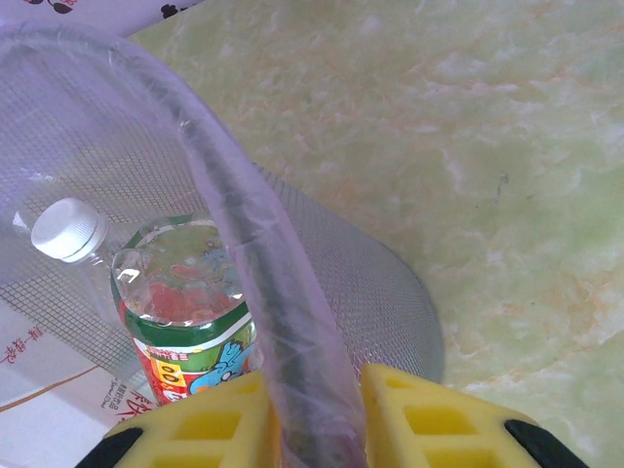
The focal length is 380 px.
Need to know: does aligning with the white-labelled plastic bottle at 70,233 require a leftward move of the jaws? Write 1 for yes and 0 for no.
Answer:
1
How far ahead of the fingertips is the white-labelled plastic bottle at 70,233, measured along the gripper's pointing direction?
Answer:
10.5 cm.
